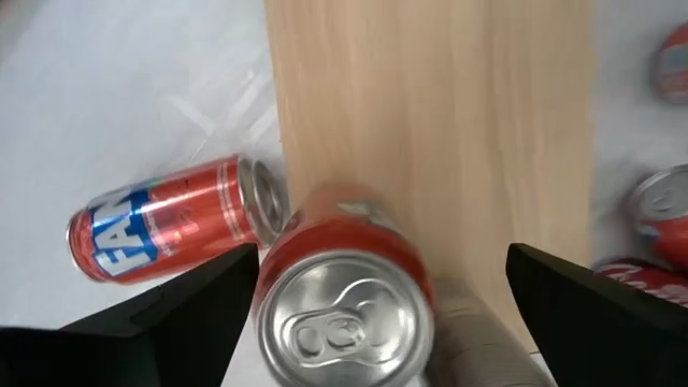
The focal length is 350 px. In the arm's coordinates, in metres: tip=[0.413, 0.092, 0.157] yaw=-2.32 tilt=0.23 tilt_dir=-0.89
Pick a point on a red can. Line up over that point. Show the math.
Red can: at (344, 290)
Going straight down, the gripper lands at: (379, 257)
Error right in the image ≈ -0.011 m
Error up in the image ≈ -0.009 m
Image right, in the arm's axes = (cos(yaw), sin(yaw)) = (cos(-2.32), sin(-2.32)) = (-0.681, -0.732)
Image up, in the arm's axes = (-sin(yaw), cos(yaw)) = (0.732, -0.681)
Move = error right · image right + error up · image up = -0.011 · (-0.681, -0.732) + (-0.009) · (0.732, -0.681) = (0.001, 0.014) m
New position = tip + move = (0.413, 0.092) + (0.001, 0.014) = (0.414, 0.106) m
Length of the move = √(0.001² + 0.014²) = 0.014 m
Lined up to begin with (within 0.02 m)? 0.014 < 0.02, so yes
